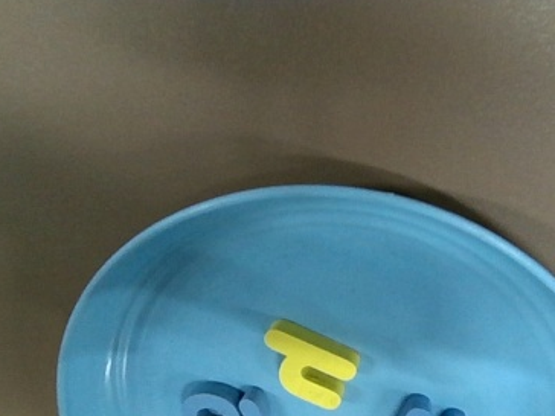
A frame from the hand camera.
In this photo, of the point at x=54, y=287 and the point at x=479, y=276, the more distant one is the point at x=54, y=287.
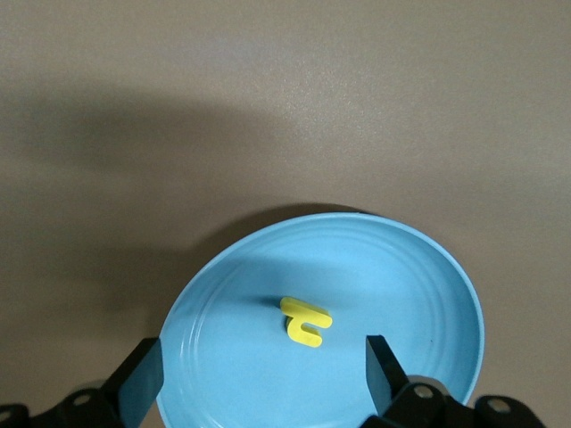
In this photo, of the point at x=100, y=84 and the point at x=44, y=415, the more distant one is the point at x=100, y=84.
